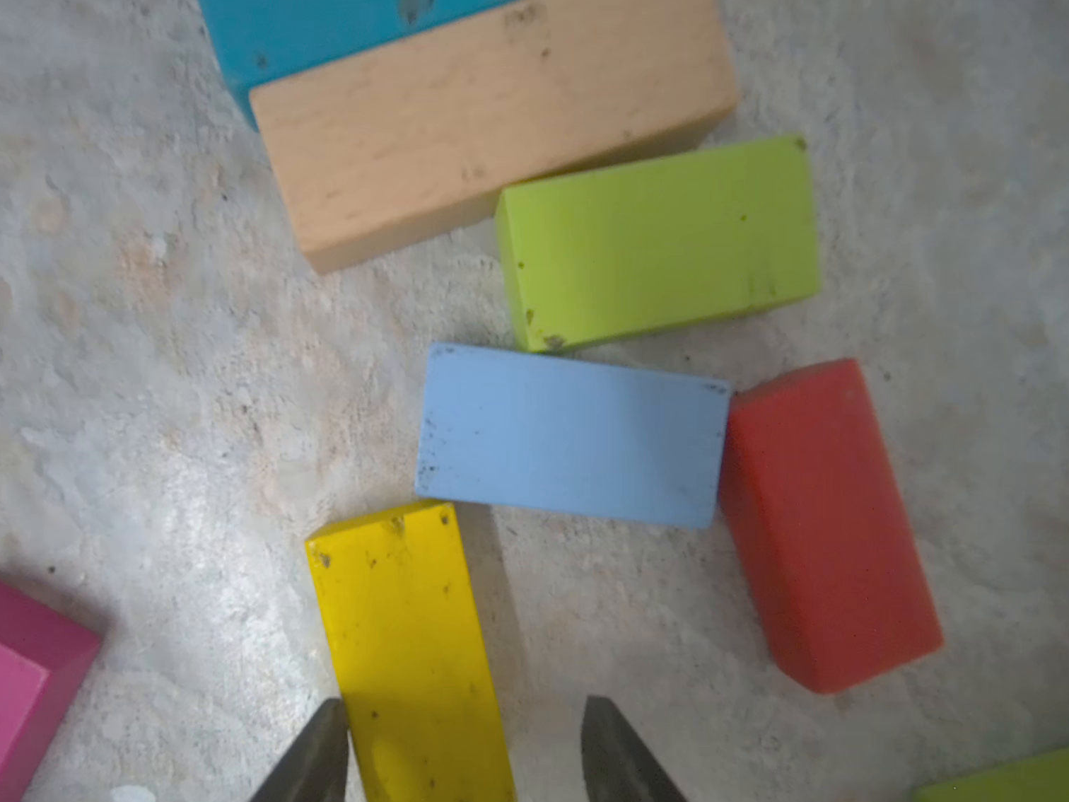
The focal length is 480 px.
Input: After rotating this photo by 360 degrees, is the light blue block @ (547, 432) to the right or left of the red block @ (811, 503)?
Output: Left.
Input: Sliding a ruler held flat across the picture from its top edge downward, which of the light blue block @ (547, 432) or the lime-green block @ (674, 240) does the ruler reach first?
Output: The lime-green block.
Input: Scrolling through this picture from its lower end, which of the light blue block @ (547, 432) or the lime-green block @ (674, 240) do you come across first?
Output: The light blue block.
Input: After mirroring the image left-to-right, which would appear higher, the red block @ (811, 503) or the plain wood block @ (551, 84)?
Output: The plain wood block.
